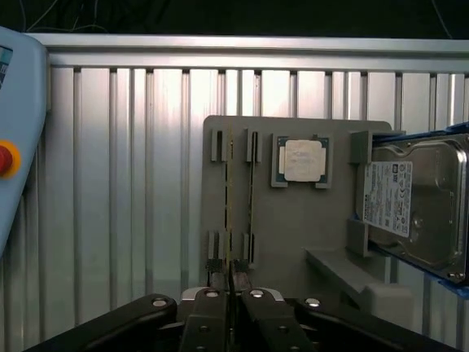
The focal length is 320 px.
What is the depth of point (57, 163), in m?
0.352
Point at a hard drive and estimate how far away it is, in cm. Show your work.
Pixel: (414, 191)
Opposite edges: (413, 138), (413, 264)
Apparent size = 264 - 138 = 126 px
Actual size ≈ 10.2 cm
Depth = focal length × actual size / apparent size = 320 × 10.2 / 126 = 25.9 cm
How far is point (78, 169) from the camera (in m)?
0.354
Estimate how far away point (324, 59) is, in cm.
35.7
